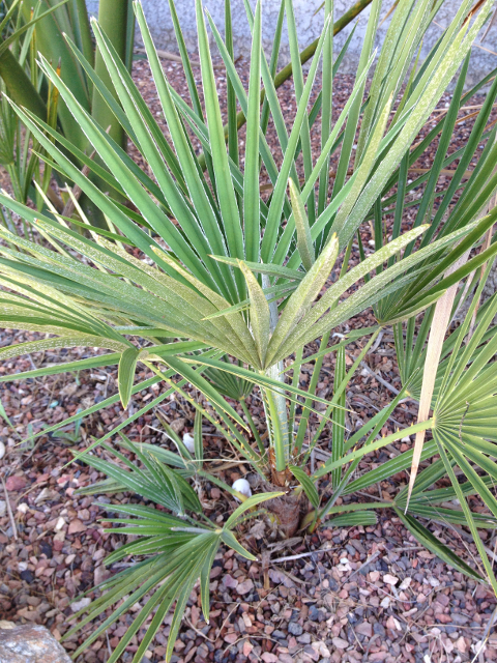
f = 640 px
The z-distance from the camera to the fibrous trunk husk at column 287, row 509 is 888 mm.
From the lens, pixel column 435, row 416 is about 678 mm away.
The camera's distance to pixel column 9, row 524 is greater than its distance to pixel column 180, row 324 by 373 mm.
